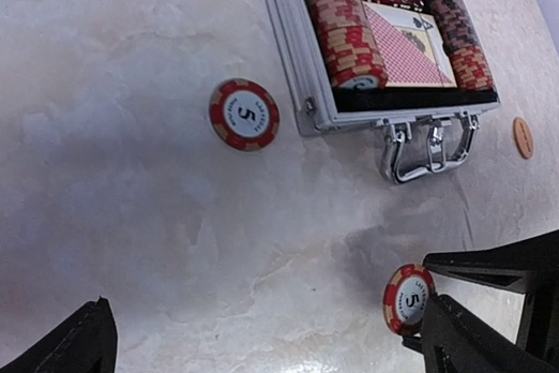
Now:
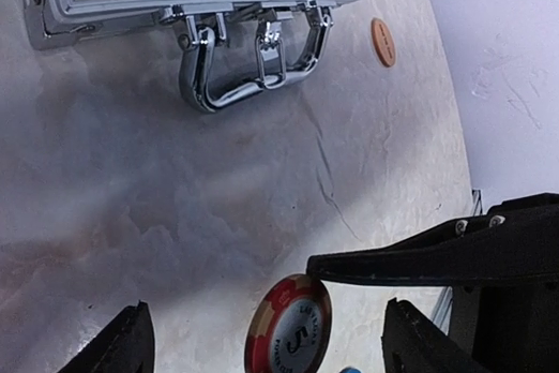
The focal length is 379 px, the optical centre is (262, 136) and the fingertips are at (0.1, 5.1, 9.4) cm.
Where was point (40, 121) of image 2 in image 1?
[302, 177]
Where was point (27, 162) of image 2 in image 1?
[294, 199]
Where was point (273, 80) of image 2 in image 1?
[437, 166]
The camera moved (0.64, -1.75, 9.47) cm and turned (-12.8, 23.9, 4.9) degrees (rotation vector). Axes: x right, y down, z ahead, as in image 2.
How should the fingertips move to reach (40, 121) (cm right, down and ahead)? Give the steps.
In image 1: (302, 177)
Lens distortion: too large to triangulate
Depth ~ 10.7 cm
Right of the camera ~ -7.1 cm
Down from the camera ~ -0.5 cm
From the fingertips = (right, down, depth) - fingertips = (-7.1, -0.5, 10.7) - (0.1, 5.1, 9.4) = (-7.2, -5.6, 1.3) cm
Between the fingers? no
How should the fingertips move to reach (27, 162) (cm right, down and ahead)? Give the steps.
In image 1: (294, 199)
Lens distortion: too large to triangulate
Depth ~ 10.2 cm
Right of the camera ~ -7.3 cm
Down from the camera ~ 0.8 cm
From the fingertips = (right, down, depth) - fingertips = (-7.3, 0.8, 10.2) - (0.1, 5.1, 9.4) = (-7.4, -4.3, 0.8) cm
Between the fingers? no
